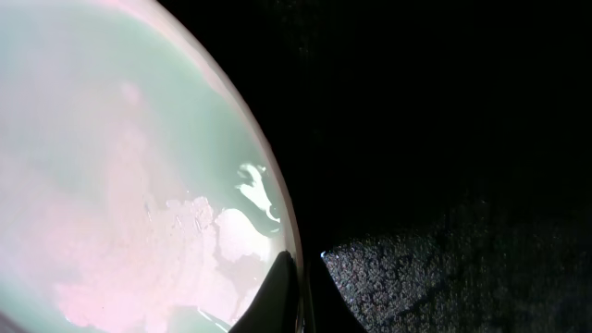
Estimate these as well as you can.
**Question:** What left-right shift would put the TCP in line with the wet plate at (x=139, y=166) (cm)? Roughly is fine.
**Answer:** 6 centimetres left

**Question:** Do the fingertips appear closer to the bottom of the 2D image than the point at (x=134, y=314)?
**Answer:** No

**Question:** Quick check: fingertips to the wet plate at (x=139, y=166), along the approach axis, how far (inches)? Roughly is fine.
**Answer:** Roughly 1 inch

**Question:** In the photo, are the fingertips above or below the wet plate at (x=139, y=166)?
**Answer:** Below

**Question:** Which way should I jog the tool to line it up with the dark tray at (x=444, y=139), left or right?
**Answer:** Right

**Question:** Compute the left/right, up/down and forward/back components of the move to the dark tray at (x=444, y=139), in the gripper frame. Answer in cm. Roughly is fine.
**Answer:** 4 centimetres right, 4 centimetres up, 1 centimetre forward

